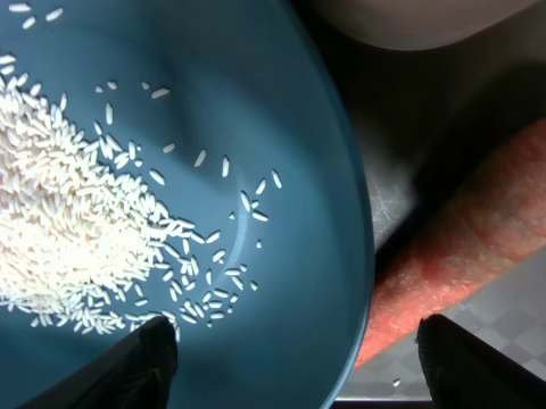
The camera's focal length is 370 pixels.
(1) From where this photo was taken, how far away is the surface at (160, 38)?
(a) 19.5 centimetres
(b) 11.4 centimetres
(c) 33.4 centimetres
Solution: b
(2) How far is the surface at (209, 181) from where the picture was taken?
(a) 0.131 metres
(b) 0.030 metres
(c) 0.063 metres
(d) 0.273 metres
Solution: a
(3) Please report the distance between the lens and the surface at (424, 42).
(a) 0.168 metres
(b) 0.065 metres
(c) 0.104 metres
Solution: c
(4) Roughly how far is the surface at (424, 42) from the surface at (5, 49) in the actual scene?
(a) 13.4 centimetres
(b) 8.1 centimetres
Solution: a
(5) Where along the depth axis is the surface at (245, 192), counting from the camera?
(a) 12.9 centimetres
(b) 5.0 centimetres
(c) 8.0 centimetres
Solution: a
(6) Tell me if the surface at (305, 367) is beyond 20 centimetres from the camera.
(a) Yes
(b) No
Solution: b
